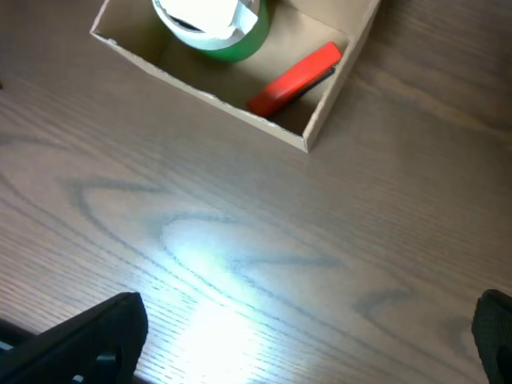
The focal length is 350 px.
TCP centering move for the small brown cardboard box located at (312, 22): right by 0.003 m, then up by 0.081 m
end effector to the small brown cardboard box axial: 0.331 m
